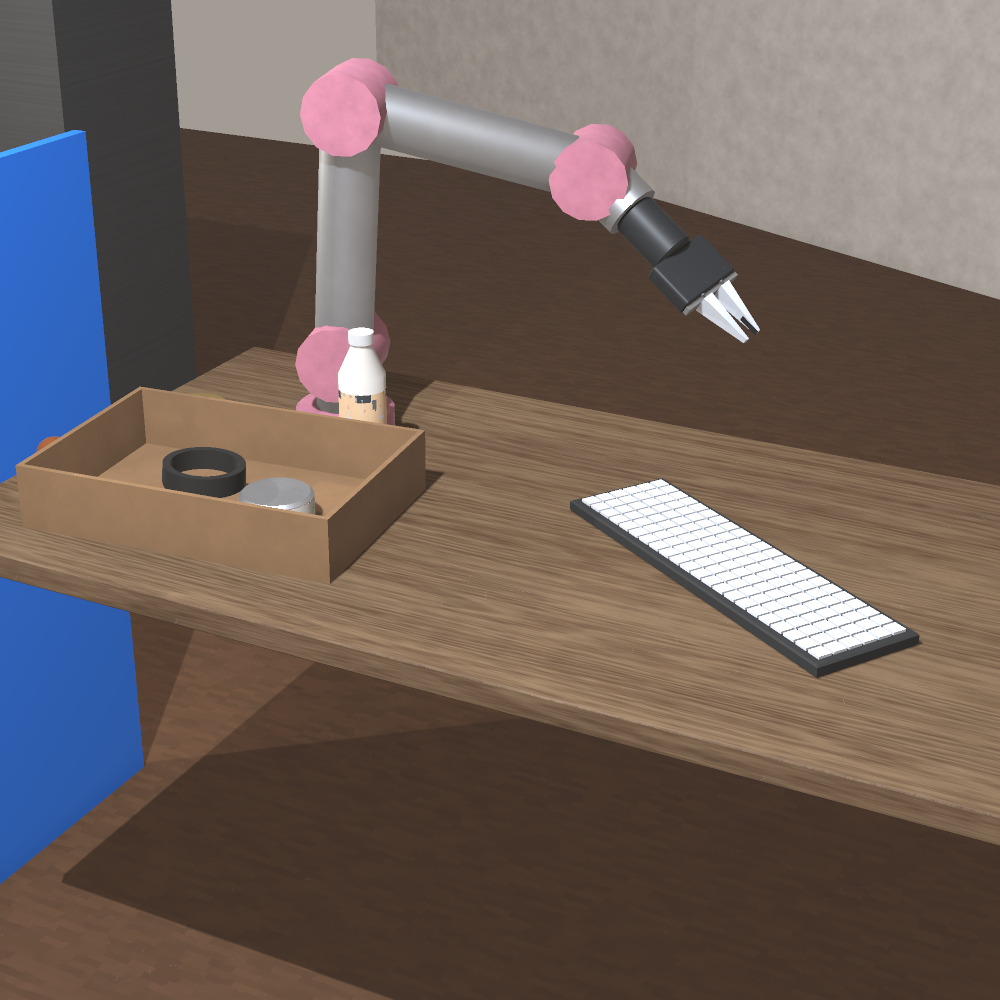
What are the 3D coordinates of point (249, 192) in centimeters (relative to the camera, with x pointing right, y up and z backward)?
(-92.0, 112.9, -636.7)

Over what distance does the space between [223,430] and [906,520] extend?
2.679ft

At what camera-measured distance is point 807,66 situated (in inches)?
221.64

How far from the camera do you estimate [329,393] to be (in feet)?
7.004

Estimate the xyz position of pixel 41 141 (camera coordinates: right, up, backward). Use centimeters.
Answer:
(-64.3, 50.3, -243.3)

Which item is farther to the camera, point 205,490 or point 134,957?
point 134,957

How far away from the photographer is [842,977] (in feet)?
8.117

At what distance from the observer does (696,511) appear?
195.5 centimetres

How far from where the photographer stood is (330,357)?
2.115 meters

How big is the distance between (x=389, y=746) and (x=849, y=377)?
2.151m

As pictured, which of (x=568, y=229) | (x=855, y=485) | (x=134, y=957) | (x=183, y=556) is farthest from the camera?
(x=568, y=229)

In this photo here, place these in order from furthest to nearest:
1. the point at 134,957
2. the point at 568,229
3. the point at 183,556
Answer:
the point at 568,229, the point at 134,957, the point at 183,556

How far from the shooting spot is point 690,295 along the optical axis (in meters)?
2.050

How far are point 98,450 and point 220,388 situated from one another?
312 millimetres

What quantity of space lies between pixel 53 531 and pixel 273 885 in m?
0.927

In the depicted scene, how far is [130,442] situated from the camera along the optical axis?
211.9cm

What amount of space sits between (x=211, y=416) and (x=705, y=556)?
2.106ft

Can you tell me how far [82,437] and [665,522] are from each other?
683 millimetres

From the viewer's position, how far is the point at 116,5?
3154 millimetres

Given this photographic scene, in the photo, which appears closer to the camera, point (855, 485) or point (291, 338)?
point (855, 485)

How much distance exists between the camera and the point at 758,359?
4.795 meters

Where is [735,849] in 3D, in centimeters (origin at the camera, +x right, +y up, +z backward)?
(37.3, -55.4, -274.8)

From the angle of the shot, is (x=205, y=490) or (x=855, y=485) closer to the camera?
(x=205, y=490)
